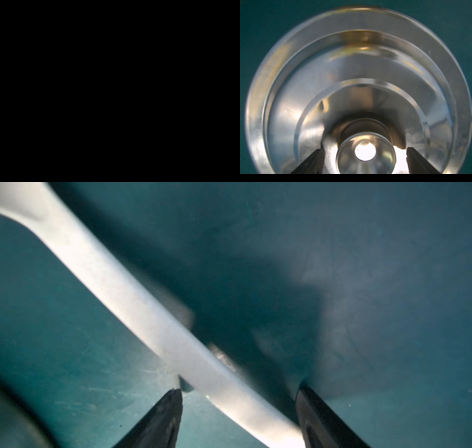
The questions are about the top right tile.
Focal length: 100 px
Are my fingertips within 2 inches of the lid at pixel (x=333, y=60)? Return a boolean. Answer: False
